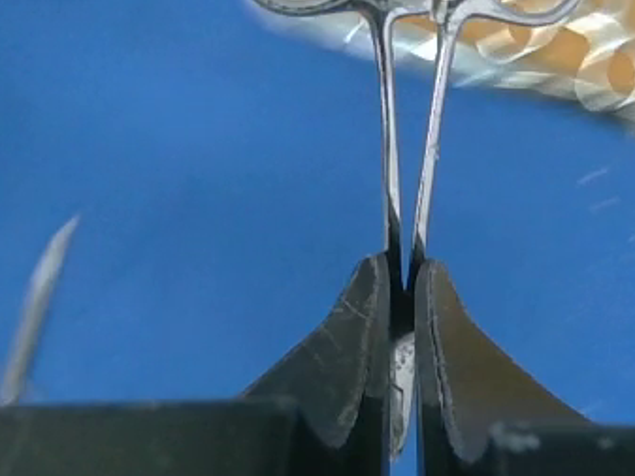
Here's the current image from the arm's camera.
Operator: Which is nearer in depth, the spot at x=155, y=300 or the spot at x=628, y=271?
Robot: The spot at x=628, y=271.
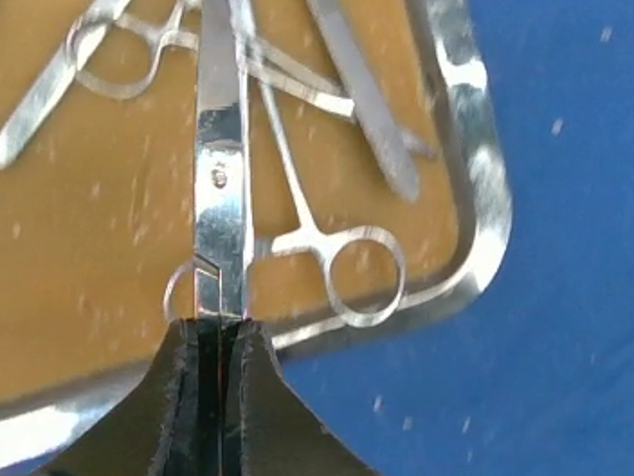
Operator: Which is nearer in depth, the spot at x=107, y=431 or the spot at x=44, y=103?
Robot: The spot at x=107, y=431.
